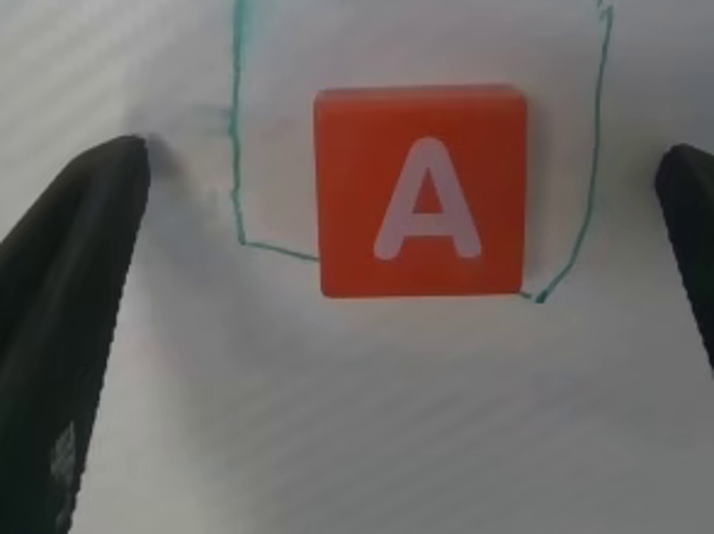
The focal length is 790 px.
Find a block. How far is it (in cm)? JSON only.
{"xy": [418, 146], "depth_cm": 11.0}
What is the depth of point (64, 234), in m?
0.10
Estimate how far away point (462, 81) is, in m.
0.12
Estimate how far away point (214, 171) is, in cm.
12.7
